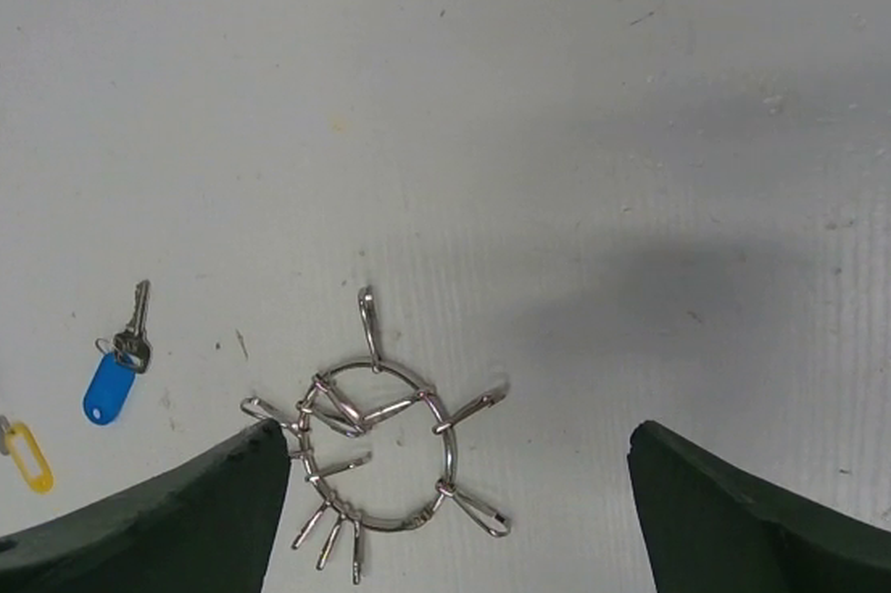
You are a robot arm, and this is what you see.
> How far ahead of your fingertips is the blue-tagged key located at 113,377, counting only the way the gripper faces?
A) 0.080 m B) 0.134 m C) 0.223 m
B)
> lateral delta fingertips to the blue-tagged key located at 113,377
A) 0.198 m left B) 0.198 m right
A)
